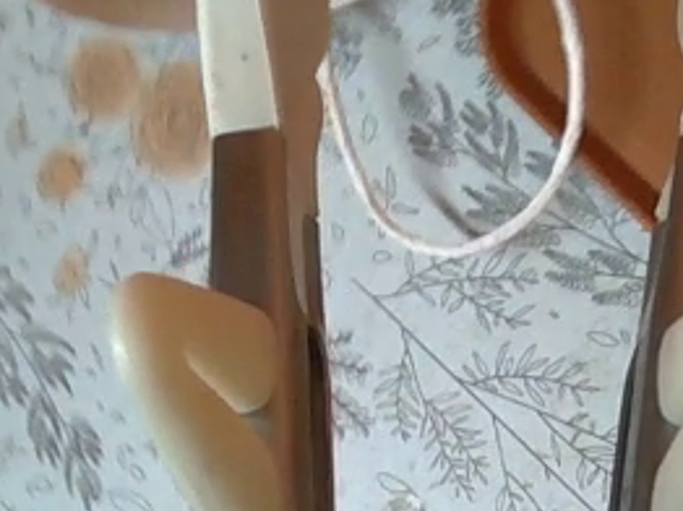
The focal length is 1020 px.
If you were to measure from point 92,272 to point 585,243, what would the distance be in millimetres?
178

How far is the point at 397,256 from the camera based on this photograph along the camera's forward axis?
0.315 meters

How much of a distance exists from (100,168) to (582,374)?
7.61 inches

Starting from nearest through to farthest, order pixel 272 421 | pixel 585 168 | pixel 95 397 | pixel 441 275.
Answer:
pixel 272 421, pixel 585 168, pixel 441 275, pixel 95 397

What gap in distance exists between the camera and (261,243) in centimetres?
8.8

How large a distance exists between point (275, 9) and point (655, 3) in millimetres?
215

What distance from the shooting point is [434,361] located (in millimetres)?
301

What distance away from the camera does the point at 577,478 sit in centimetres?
27.3

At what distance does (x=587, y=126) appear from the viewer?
11.41 inches

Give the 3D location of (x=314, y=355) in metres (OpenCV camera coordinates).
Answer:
(-0.002, 0.008, 0.085)

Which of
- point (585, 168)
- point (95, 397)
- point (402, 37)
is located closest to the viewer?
point (585, 168)

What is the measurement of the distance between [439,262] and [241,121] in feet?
0.711

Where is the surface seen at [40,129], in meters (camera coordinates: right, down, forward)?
(-0.110, -0.045, 0.397)

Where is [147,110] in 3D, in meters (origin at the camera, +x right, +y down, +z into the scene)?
(-0.067, -0.049, 0.374)

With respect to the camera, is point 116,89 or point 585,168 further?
point 116,89

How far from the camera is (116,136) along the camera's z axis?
0.379 m

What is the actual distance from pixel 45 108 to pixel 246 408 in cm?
34.2

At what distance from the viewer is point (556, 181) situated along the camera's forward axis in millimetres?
275

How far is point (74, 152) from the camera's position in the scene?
38.7cm

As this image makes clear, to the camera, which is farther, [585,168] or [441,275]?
[441,275]

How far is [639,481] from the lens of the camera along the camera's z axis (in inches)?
2.87

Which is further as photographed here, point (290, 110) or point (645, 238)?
point (645, 238)

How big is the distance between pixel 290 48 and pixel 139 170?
0.277 metres
